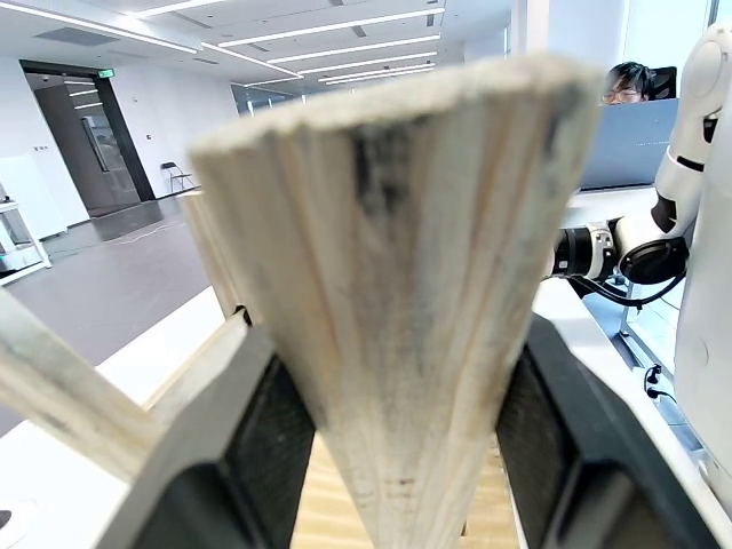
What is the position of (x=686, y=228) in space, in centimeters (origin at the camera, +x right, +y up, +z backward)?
(31.8, 6.8, -36.5)

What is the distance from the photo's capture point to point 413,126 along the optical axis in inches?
1.55

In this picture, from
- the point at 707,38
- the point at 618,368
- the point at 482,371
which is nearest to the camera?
the point at 482,371

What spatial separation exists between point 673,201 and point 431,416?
427 mm

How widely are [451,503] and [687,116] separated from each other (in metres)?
0.408

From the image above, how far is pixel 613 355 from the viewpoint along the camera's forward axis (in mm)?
419

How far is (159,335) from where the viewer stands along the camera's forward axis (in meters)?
0.572

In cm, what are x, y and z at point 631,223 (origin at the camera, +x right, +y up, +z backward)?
(28.7, 8.0, -40.5)

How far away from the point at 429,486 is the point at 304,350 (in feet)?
0.169

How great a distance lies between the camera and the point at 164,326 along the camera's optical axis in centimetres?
60.1

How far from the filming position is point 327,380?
66 millimetres

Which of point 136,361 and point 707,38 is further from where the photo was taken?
point 136,361

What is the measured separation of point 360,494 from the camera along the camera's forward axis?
0.305 feet

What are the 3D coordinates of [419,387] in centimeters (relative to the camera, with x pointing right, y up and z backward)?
(0.6, -1.8, -6.4)

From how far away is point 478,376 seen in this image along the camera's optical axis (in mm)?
64

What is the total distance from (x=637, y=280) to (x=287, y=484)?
452 millimetres

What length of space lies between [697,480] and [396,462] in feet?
1.088

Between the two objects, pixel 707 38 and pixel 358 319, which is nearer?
pixel 358 319

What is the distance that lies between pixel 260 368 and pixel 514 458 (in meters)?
0.055

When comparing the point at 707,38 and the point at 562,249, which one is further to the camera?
the point at 562,249

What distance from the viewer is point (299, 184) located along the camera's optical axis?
44 mm

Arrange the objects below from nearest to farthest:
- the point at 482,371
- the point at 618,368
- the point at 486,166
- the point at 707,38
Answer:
the point at 486,166 → the point at 482,371 → the point at 707,38 → the point at 618,368

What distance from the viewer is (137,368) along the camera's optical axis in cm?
49.2
